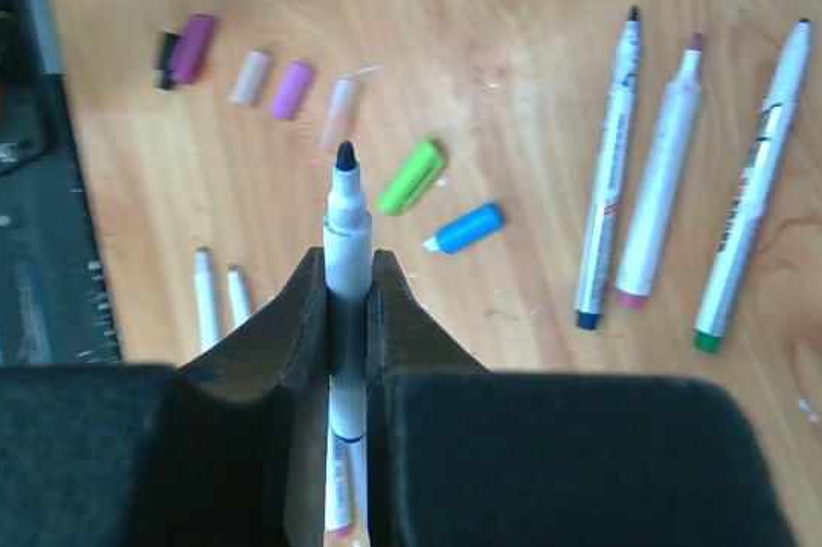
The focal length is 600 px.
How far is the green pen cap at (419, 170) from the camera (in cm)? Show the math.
True size ≈ 4.1 cm
Edges: (388, 213), (438, 146)
Apparent size = √((438 - 388)² + (213 - 146)²) = 84 px
Depth = focal length × true size / apparent size = 600 × 4.1 / 84 = 29.3 cm
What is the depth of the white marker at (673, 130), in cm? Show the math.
True size ≈ 11.3 cm
Edges: (628, 307), (698, 34)
Apparent size = √((698 - 628)² + (307 - 34)²) = 282 px
Depth = focal length × true size / apparent size = 600 × 11.3 / 282 = 24.0 cm
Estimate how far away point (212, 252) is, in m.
0.345
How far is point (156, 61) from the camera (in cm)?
36.3
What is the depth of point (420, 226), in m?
0.289
